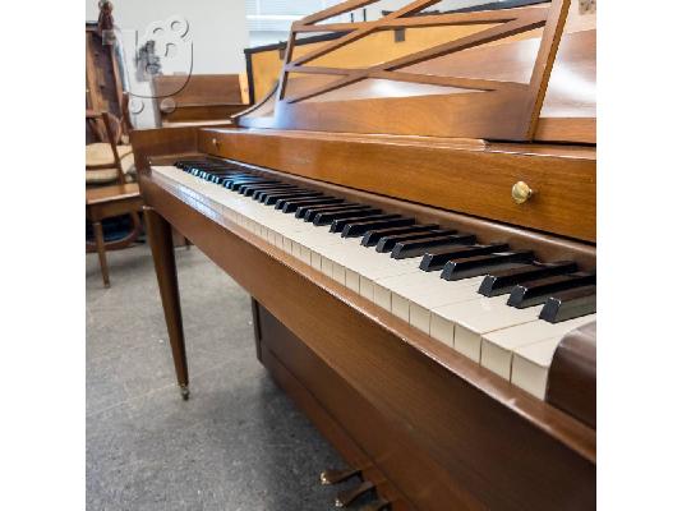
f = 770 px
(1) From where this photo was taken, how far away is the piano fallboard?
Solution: 1127 mm.
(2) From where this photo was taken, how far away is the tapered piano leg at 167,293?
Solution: 2202 mm.
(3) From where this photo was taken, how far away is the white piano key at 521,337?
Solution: 747 mm.
